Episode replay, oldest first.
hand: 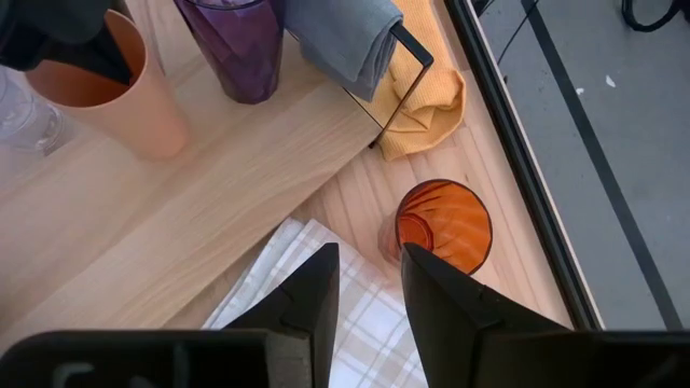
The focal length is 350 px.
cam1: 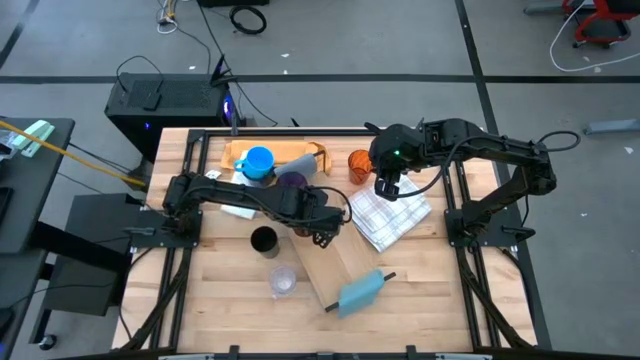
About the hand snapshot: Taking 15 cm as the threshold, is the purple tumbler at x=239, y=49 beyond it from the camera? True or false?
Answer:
true
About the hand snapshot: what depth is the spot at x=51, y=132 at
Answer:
37.4 cm
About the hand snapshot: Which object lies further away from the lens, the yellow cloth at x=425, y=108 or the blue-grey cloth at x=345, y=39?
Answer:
the yellow cloth
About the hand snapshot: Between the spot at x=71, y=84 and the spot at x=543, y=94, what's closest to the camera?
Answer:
the spot at x=71, y=84
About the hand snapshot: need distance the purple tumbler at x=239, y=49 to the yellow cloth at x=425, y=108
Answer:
24.2 cm
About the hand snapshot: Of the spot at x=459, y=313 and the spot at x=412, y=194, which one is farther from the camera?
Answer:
the spot at x=412, y=194
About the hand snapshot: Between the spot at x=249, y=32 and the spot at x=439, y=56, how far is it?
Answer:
28.0 cm
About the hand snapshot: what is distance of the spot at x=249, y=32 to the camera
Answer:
25.4 cm
